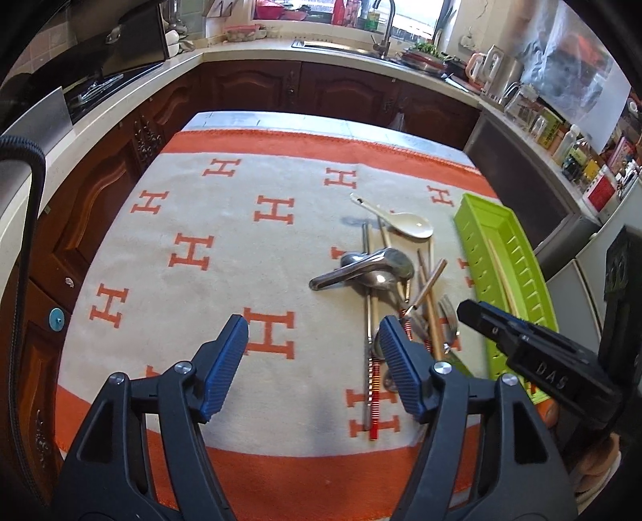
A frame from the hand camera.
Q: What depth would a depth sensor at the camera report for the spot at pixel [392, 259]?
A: Looks like 24.3 cm.
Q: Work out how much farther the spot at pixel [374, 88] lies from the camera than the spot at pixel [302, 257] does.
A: 47.6 cm, approximately.
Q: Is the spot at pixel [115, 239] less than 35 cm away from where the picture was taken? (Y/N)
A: Y
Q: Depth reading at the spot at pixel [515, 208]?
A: Somewhere near 62.0 cm.
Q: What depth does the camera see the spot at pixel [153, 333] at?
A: Maybe 18.2 cm.
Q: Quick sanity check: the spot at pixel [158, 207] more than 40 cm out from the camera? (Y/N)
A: N
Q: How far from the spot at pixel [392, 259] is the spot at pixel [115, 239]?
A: Approximately 32.5 cm.
